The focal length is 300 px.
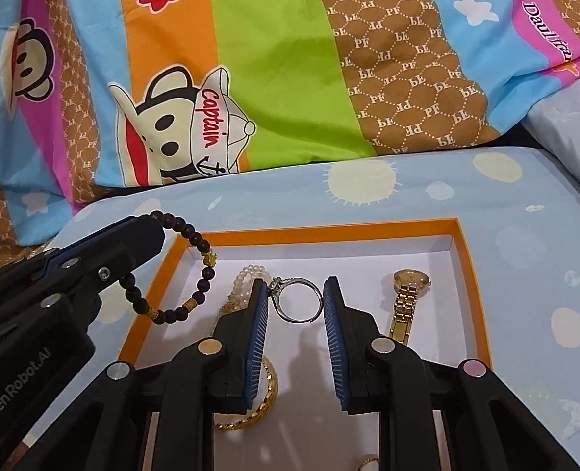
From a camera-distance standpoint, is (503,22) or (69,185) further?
(69,185)

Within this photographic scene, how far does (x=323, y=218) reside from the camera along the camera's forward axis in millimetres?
246

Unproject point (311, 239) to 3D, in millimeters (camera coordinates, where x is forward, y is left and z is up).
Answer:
(208, -15, -3)

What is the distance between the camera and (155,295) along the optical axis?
0.659ft

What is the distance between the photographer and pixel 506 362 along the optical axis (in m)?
0.129

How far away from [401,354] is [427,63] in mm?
338

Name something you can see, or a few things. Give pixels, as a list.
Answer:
- dark beaded bracelet (191, 272)
- silver ring (297, 299)

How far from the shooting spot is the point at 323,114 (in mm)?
323

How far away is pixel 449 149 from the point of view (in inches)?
10.94

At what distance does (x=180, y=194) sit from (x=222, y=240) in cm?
13.4

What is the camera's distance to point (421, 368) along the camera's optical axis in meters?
0.068

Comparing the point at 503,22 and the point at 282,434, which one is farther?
the point at 503,22

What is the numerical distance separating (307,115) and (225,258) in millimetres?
193

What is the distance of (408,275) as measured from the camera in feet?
0.584

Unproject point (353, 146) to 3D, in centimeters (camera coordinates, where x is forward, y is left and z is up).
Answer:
(31.6, -6.9, 9.6)

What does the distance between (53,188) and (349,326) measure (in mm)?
620

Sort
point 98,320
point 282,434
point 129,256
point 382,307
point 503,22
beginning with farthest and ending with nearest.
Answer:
point 503,22
point 98,320
point 382,307
point 282,434
point 129,256

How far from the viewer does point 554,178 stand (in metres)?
0.205
